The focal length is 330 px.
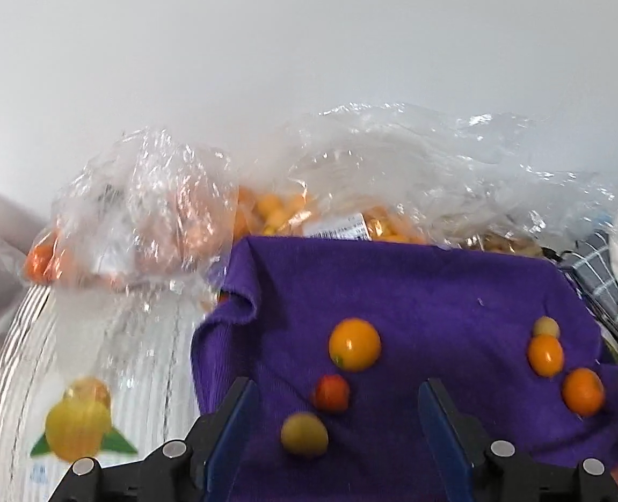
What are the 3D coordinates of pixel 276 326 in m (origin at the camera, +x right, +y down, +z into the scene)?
(-0.024, 0.054, 0.236)

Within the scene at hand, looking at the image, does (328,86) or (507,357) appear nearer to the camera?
(507,357)

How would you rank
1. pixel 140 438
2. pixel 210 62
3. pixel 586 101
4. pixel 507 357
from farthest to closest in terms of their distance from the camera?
pixel 586 101
pixel 210 62
pixel 507 357
pixel 140 438

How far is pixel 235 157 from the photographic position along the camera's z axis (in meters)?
0.329

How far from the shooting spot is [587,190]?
0.303 m

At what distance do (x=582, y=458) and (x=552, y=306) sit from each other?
7.22 inches

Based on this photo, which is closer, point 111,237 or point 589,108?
point 111,237

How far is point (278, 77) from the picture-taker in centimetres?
30.5

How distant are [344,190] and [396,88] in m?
0.135

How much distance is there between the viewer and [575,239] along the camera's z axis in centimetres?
34.1

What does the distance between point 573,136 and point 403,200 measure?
12.80 inches

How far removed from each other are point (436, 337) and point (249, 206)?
19.6 centimetres

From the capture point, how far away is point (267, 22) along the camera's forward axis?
10.69 inches

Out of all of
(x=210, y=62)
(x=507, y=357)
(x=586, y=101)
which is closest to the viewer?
(x=507, y=357)

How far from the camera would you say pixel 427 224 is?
298mm

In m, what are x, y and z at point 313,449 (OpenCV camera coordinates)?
(0.001, 0.104, 0.153)

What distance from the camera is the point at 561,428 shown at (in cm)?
16.8

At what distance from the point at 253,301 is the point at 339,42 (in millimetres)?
268

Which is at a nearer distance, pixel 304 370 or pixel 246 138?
pixel 304 370

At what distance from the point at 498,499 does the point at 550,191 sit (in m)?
0.348

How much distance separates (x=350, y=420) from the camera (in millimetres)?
179

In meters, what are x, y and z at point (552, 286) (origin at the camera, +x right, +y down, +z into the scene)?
(0.258, 0.029, 0.281)

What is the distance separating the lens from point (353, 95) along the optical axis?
0.318 metres
